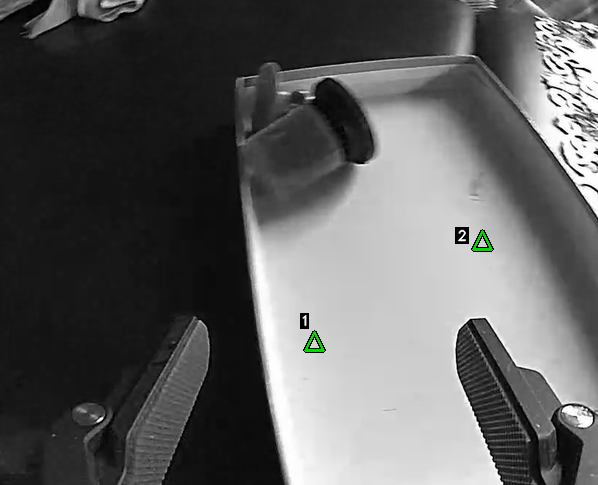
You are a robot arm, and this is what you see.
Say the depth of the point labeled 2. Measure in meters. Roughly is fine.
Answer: Approx. 0.25 m
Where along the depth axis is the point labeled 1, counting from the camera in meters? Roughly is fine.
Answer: Approx. 0.22 m
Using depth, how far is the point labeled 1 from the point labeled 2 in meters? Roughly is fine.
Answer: Approx. 0.11 m
